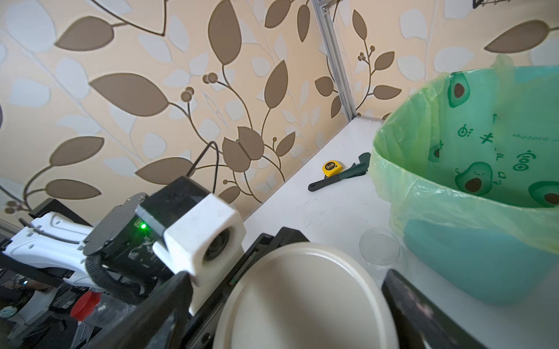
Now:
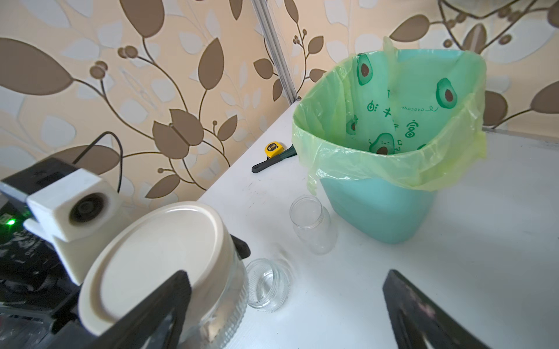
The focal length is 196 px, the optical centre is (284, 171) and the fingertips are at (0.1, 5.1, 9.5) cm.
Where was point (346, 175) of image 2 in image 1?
[449, 221]
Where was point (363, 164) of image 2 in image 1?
[478, 212]
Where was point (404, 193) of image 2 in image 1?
[528, 252]
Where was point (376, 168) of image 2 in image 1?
[500, 220]
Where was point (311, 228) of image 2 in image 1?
[385, 268]
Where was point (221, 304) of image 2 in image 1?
out of view
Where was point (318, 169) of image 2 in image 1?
[408, 208]
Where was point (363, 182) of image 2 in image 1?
[471, 231]
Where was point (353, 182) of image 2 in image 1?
[455, 229]
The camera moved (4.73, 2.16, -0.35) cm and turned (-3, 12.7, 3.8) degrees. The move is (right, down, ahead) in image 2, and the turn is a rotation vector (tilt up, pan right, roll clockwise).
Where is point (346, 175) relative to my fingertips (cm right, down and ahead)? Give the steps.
Match in image 1: (449, 221)
Lens distortion: small
With the camera's turn undone = (449, 221) rotated by (3, -12.7, -3.8) degrees = (387, 196)
Disparity in x = 387 − 346 = 41 px
Pixels from centre = 387 − 284 = 103 px
Depth = (focal length × move right − pixels from centre × move ahead) / disparity = (196 × 4.73 − 103 × (-0.35)) / 41 = (927.08 − (-36.05)) / 41 = 963.13 / 41 = 23.5 cm
Right of the camera = (x − centre x) × depth / focal length = (346 − 284) × 23.5 / 196 = 7.4 cm
Down from the camera = (y − centre y) × depth / focal length = (175 − 171) × 23.5 / 196 = 0.5 cm
Offset = (right, down, depth) − fingertips = (7.4, 0.5, 23.5) − (0.1, 5.1, 9.5) = (7.3, -4.6, 14.0) cm
Would the fingertips close on that exact spot? no
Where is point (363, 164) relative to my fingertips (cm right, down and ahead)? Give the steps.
Match in image 1: (478, 212)
Lens distortion: small
With the camera's turn undone = (478, 212) rotated by (3, -12.7, -3.8) degrees = (407, 186)
Disparity in x = 407 − 363 = 44 px
Pixels from centre = 407 − 284 = 123 px
Depth = (focal length × move right − pixels from centre × move ahead) / disparity = (196 × 4.73 − 123 × (-0.35)) / 44 = (927.08 − (-43.05)) / 44 = 970.13 / 44 = 22.0 cm
Right of the camera = (x − centre x) × depth / focal length = (363 − 284) × 22.0 / 196 = 8.9 cm
Down from the camera = (y − centre y) × depth / focal length = (164 − 171) × 22.0 / 196 = -0.8 cm
Offset = (right, down, depth) − fingertips = (8.9, -0.8, 22.0) − (0.1, 5.1, 9.5) = (8.8, -5.9, 12.5) cm
Would the fingertips close on that exact spot? no
